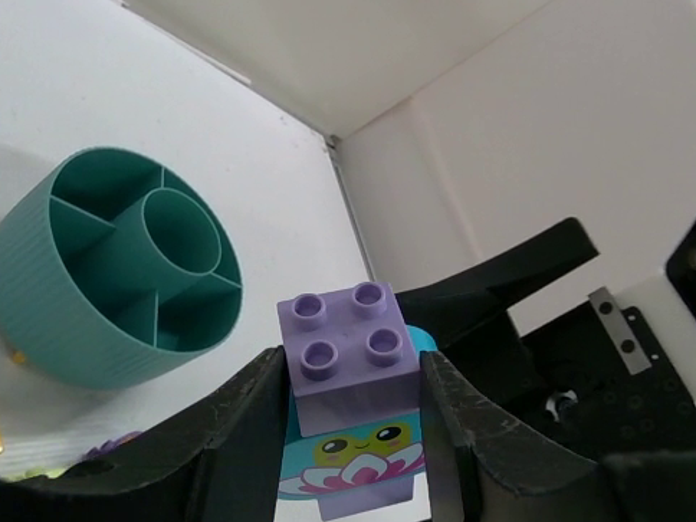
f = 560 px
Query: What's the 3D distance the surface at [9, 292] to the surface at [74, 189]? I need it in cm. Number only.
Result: 9.8
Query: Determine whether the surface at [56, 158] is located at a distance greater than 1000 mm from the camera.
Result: no
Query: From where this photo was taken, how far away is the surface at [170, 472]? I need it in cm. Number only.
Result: 6.9
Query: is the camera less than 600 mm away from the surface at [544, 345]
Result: yes
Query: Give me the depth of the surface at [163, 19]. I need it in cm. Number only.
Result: 69.5
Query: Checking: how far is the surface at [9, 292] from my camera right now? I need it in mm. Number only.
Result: 332
